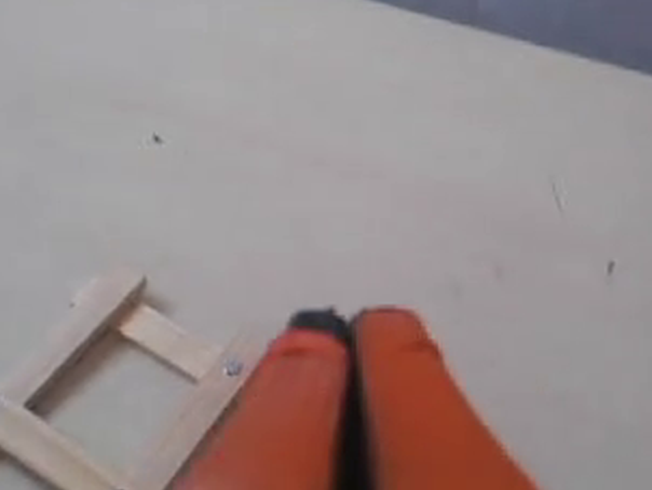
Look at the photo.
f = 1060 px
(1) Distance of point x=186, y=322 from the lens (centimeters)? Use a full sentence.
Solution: Measured from the camera, point x=186, y=322 is 52.2 cm away.
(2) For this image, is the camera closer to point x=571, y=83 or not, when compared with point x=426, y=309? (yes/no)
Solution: No
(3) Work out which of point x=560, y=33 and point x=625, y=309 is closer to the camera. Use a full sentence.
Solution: For point x=560, y=33 versus point x=625, y=309, closer to the camera is point x=625, y=309.
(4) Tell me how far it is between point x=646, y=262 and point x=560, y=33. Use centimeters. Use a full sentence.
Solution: Point x=646, y=262 and point x=560, y=33 are 30.3 cm apart.
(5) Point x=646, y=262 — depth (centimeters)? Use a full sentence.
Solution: Point x=646, y=262 appears at a camera distance of 55.6 cm.
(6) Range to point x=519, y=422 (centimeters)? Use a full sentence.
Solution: From the viewpoint of this photo, point x=519, y=422 is 48.6 cm away.
